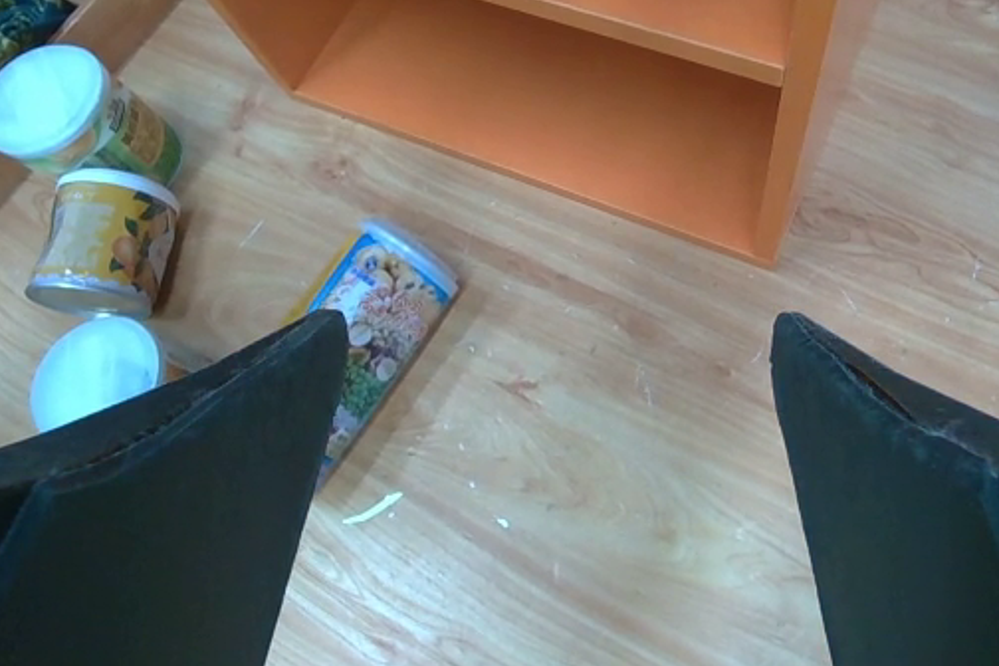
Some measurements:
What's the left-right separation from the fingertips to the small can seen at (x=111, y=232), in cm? Close to 26.6 centimeters to the left.
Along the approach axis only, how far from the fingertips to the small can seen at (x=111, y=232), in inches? Around 7.9 inches to go.
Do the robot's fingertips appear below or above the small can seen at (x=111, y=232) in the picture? In the picture, the robot's fingertips are below the small can seen at (x=111, y=232).
